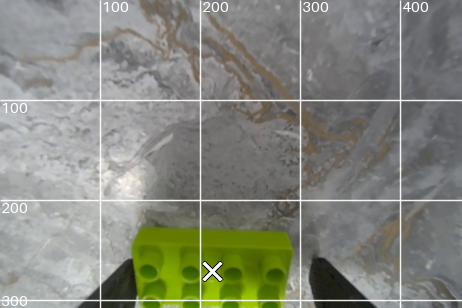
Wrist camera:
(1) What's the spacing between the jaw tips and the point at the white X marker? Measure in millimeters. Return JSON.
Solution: {"answer_mm": 14}
